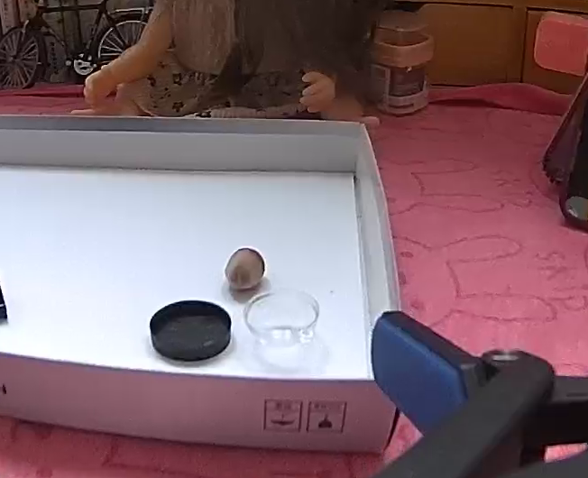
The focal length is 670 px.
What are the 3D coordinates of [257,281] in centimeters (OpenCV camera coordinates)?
(-1.7, 2.0, 30.9)

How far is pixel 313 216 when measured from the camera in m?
0.370

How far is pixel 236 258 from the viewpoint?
1.001 ft

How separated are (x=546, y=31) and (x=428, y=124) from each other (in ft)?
0.413

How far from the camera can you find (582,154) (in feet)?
1.176

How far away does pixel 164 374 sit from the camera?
8.20 inches

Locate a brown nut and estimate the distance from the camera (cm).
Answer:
(246, 270), 30.3 cm

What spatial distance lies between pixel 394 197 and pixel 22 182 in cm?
22.8

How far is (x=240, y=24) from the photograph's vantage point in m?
0.445

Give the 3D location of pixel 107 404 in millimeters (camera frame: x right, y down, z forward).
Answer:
(-61, 57, 217)

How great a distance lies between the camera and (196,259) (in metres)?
0.331

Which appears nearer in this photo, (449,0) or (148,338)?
(148,338)

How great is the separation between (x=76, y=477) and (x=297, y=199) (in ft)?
0.708

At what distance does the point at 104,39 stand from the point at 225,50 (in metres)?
0.151

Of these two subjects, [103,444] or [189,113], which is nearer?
[103,444]

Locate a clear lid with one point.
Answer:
(282, 319)

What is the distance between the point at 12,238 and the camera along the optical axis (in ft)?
1.108

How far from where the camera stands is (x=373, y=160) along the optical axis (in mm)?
356

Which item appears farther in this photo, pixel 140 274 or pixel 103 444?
pixel 140 274

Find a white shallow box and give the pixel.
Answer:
[366, 202]
